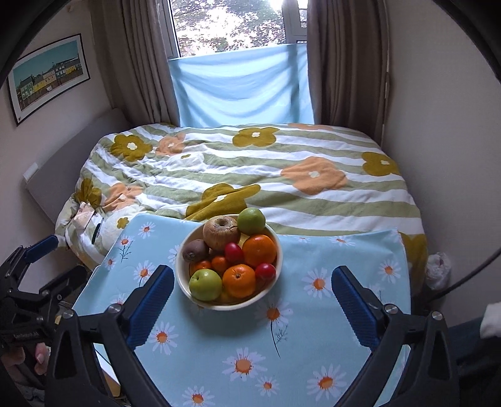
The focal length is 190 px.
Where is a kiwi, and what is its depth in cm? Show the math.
Pixel: (195, 250)
Opposite edges: (182, 256), (208, 246)
Apparent size = √((208 - 182)² + (256 - 246)²) = 28 px
Actual size ≈ 5.1 cm
Distance from the camera = focal length × actual size / apparent size = 190 × 5.1 / 28 = 34.6 cm
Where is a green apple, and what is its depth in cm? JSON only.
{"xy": [206, 283], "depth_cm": 28.0}
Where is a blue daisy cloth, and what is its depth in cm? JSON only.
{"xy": [291, 348], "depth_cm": 24.5}
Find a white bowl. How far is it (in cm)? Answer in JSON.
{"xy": [181, 266], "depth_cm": 34.3}
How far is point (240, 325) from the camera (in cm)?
28.2
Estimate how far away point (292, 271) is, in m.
0.34
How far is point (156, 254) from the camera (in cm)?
40.0
